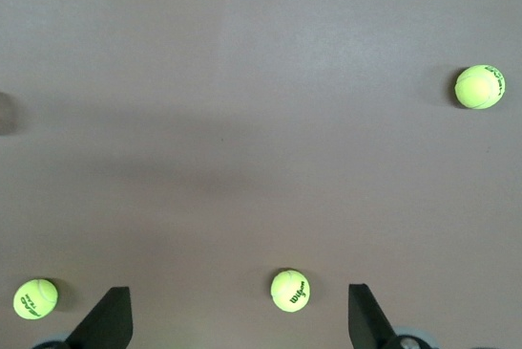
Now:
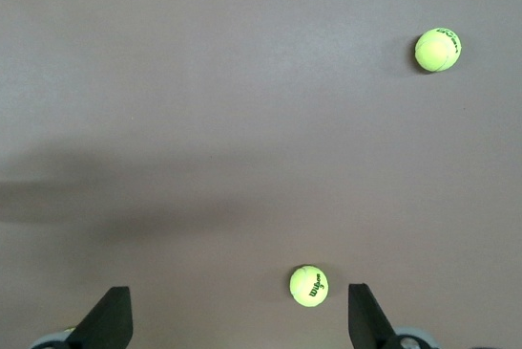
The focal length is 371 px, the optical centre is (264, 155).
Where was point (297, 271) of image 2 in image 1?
[281, 273]
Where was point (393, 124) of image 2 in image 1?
[414, 150]
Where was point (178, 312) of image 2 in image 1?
[152, 286]
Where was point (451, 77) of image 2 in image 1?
[484, 117]
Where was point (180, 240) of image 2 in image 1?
[171, 216]
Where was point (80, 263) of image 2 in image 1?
[62, 216]
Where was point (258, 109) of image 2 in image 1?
[282, 102]
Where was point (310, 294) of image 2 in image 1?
[291, 299]
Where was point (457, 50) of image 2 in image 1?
[500, 92]
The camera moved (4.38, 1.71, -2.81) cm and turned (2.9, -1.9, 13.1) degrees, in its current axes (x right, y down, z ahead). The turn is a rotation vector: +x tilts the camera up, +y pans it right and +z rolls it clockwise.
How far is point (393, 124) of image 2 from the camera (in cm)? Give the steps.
Same point in image 1: (414, 150)
Lens distortion: small
Without the rotation = (414, 150) rotated by (-2.9, 1.9, -13.1) degrees = (425, 133)
Disparity in x = 425 - 393 = 32 px
Pixels from centre = 425 - 264 = 161 px
Depth = (focal length × move right - pixels from centre × move ahead) / disparity = (371 × 4.38 - 161 × (-2.81)) / 32 = (1624.98 - (-452.41)) / 32 = 2077.39 / 32 = 64.9 cm
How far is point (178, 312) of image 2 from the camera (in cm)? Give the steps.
Same point in image 1: (152, 286)
Lens distortion: small
Without the rotation = (152, 286) rotated by (-2.9, 1.9, -13.1) degrees = (198, 327)
Disparity in x = 198 - 178 = 20 px
Pixels from centre = 198 - 264 = -66 px
Depth = (focal length × move right - pixels from centre × move ahead) / disparity = (371 × 4.38 - (-66) × (-2.81)) / 20 = (1624.98 - 185.46) / 20 = 1439.52 / 20 = 72.0 cm
